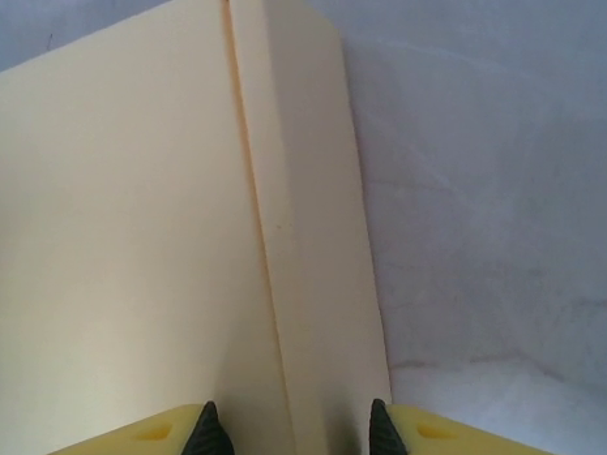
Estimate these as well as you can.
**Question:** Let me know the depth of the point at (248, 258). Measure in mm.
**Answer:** About 88 mm.

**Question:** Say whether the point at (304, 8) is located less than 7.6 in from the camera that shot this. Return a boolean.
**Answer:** True

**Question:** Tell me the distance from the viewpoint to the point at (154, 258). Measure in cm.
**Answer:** About 9.7 cm.

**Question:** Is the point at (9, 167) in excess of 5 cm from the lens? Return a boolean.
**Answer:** True

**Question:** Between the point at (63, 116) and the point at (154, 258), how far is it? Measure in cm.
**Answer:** About 3.6 cm.

